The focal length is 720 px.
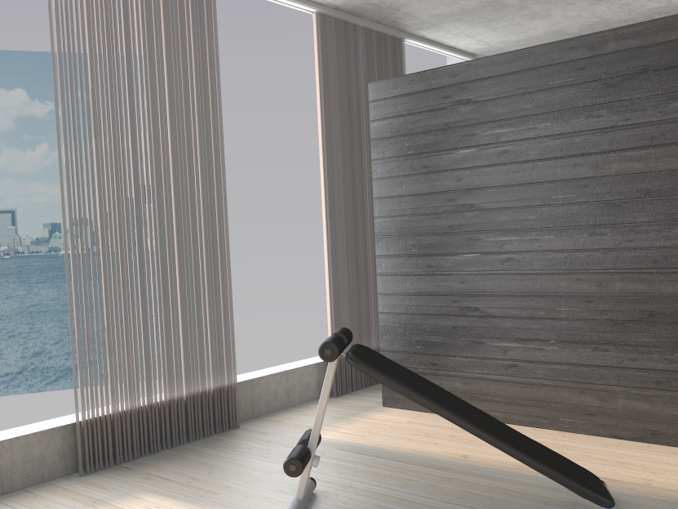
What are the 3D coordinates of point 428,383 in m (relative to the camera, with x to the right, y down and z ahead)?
(0.37, 0.54, 3.00)

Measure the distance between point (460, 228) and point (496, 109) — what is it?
2.35 feet

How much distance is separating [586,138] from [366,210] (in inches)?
77.5

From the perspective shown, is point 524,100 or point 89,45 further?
point 524,100

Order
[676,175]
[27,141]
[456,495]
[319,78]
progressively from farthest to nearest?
[27,141] > [319,78] > [676,175] > [456,495]

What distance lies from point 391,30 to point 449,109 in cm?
161

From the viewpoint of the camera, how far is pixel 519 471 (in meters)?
3.41

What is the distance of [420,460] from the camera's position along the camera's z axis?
364cm

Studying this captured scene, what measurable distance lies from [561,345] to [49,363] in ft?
101

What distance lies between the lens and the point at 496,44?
21.2ft

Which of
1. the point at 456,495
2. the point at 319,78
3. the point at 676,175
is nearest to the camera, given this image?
the point at 456,495

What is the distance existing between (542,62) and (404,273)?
1503 millimetres

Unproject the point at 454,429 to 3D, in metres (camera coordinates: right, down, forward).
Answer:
(0.67, 1.02, 4.20)

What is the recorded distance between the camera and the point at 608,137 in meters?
3.84

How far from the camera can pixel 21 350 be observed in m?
30.8

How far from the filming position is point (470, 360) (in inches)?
173

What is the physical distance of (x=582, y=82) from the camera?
3.91 meters

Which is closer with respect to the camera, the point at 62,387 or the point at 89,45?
the point at 89,45

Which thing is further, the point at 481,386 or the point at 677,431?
the point at 481,386

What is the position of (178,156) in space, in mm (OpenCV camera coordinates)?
(-918, -558, 4124)

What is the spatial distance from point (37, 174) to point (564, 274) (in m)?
30.7

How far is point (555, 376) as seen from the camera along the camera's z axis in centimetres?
407

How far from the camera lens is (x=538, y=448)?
291 cm
